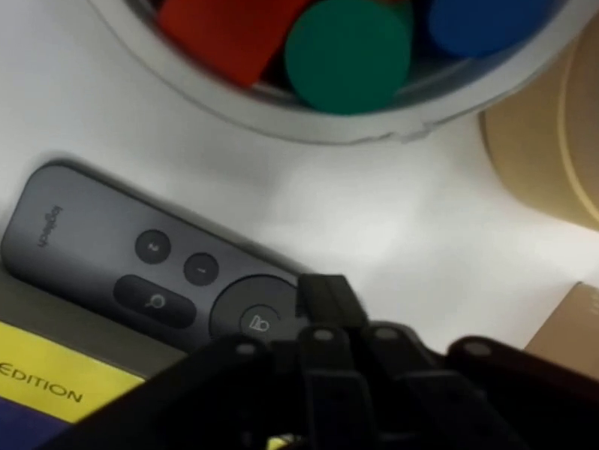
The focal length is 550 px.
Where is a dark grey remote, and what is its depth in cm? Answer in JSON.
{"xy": [166, 273], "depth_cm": 20.5}
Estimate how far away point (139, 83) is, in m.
0.193
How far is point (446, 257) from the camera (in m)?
0.215
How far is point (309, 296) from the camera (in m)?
0.151
